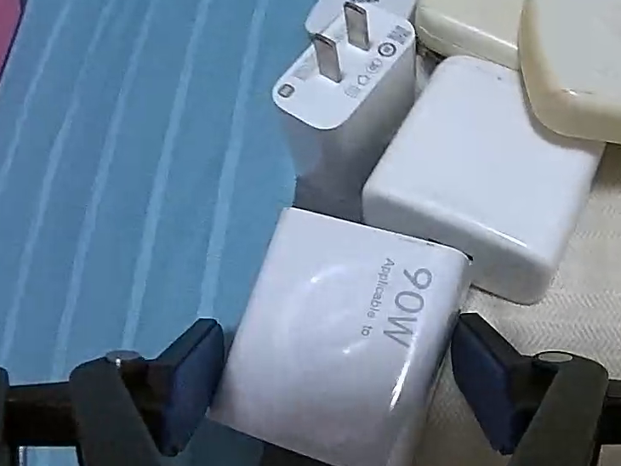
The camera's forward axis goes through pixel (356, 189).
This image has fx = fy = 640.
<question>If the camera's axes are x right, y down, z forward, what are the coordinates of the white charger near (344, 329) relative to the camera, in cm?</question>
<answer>(0.1, 2.9, 12.6)</answer>
